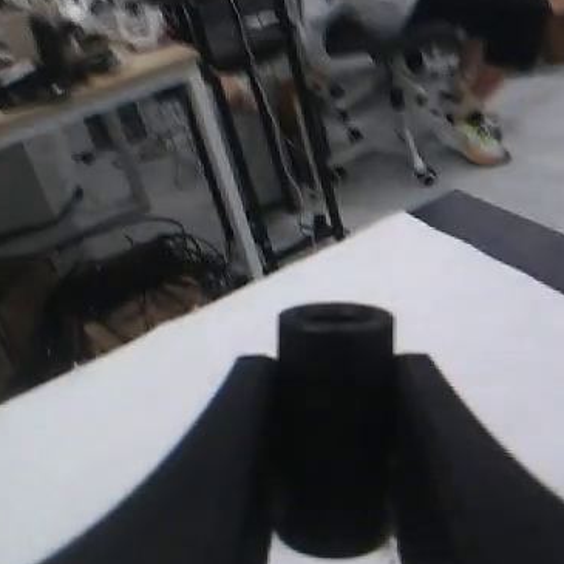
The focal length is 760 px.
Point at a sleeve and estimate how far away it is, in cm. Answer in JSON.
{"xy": [334, 448], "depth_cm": 10.5}
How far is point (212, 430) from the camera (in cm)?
9.2
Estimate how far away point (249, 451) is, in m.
0.089
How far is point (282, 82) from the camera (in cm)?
256.6
